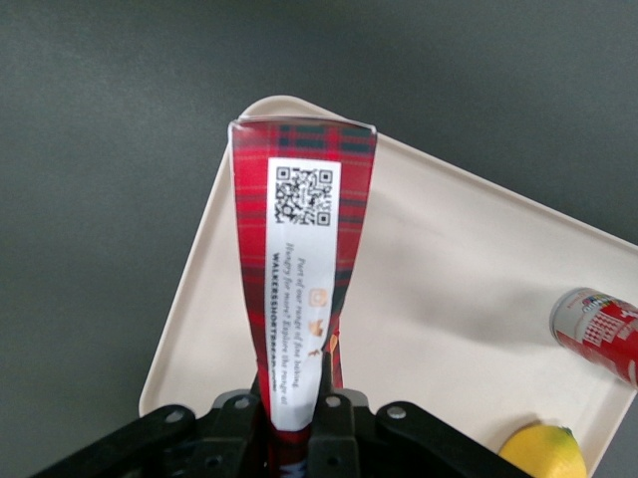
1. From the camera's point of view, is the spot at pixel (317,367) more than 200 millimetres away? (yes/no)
no
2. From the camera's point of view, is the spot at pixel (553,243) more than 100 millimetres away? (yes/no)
yes
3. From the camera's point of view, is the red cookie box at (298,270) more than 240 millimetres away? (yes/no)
no
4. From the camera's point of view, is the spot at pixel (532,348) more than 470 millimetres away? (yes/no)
no
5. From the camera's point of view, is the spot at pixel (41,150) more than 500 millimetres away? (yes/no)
no
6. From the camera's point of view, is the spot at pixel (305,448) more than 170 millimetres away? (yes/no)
no
